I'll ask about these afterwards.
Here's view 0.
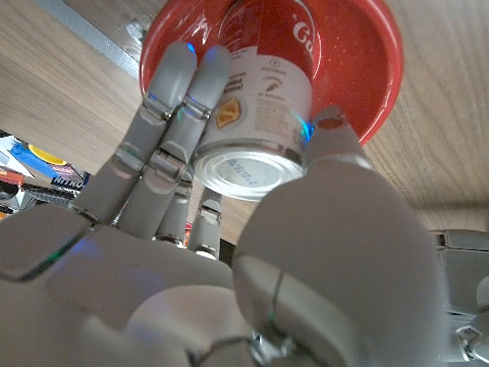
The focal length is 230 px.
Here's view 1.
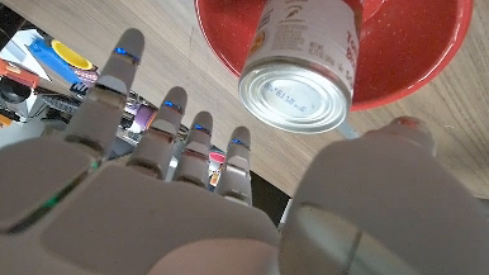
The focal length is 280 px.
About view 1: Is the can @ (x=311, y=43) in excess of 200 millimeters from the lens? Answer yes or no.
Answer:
no
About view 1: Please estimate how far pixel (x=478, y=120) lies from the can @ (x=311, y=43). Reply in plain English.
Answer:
About 243 millimeters apart.
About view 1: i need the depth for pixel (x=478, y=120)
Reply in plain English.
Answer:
About 277 millimeters from the camera.
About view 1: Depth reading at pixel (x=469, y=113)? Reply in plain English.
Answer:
Its depth is about 272 millimeters.
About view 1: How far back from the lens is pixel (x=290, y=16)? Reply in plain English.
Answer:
Its depth is about 143 millimeters.
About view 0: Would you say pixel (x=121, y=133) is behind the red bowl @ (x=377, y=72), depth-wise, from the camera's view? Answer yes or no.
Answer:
yes
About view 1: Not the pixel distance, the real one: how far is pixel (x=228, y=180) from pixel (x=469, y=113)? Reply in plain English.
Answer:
It comes to 266 millimeters.
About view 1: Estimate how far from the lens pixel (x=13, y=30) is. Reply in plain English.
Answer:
Around 397 millimeters.
